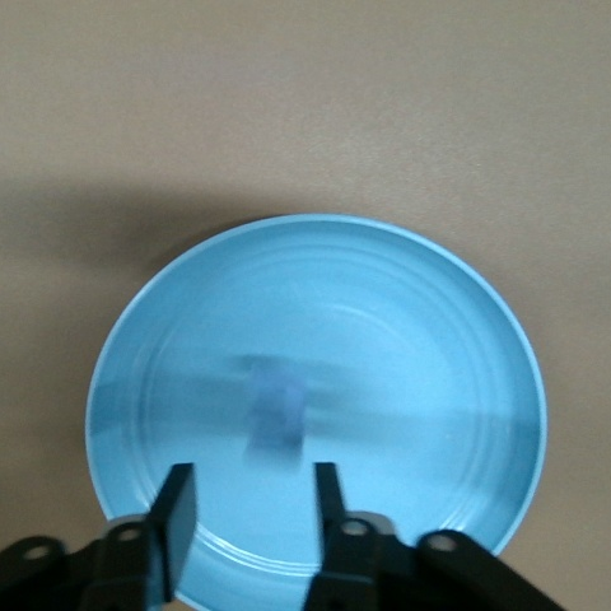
Q: Would shoving the blue plate at 410,383 rightward bring it closer to the middle of the picture?
A: no
Q: Which image half, right or left, should the arm drop a lid in so it shares a side with the part of the blue plate at 410,383?
A: right
